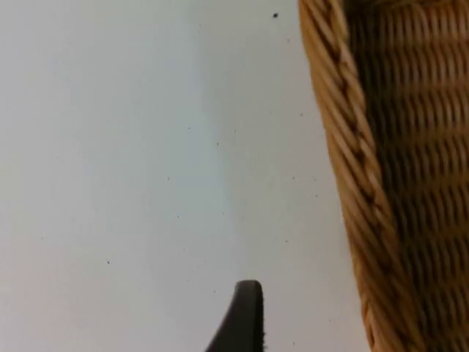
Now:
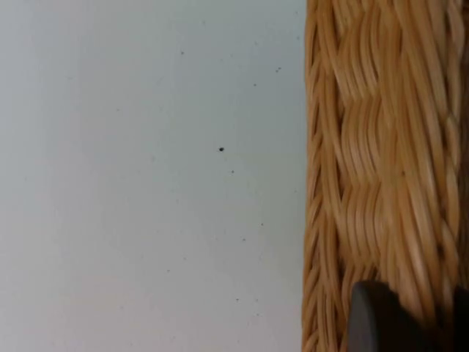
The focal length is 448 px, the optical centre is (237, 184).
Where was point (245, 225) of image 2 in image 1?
[307, 94]
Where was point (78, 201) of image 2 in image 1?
[126, 62]
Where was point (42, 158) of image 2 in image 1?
[88, 16]
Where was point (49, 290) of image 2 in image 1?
[101, 152]
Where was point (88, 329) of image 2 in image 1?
[141, 194]
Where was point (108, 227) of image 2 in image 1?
[159, 91]
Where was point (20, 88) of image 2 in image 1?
out of view
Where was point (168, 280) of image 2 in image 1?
[223, 149]
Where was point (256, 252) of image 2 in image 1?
[321, 124]
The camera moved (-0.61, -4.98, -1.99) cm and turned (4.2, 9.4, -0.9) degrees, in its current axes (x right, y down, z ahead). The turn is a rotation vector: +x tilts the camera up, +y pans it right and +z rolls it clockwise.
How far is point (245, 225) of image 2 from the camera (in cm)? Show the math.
Same point in image 1: (307, 94)
Lens distortion: small
Corrected for the turn = (307, 94) rotated by (-4.2, -9.4, 0.9) degrees = (234, 129)
Shift in y = 129 - 225 = -96 px
Pixels from centre = 129 - 184 = -55 px
Depth = (focal length * move down - pixels from centre * move ahead) / shift = (448 * (-4.98) - (-55) * (-1.99)) / (-96) = (-2231.04 - 109.45) / (-96) = -2340.49 / (-96) = 24.4 cm
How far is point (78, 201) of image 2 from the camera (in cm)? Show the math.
Same point in image 1: (126, 62)
Lens distortion: small
Corrected for the turn = (126, 62) rotated by (-4.2, -9.4, 0.9) degrees = (48, 89)
Shift in y = 89 - 201 = -112 px
Pixels from centre = 89 - 184 = -95 px
Depth = (focal length * move down - pixels from centre * move ahead) / shift = (448 * (-4.98) - (-95) * (-1.99)) / (-112) = (-2231.04 - 189.05) / (-112) = -2420.09 / (-112) = 21.6 cm
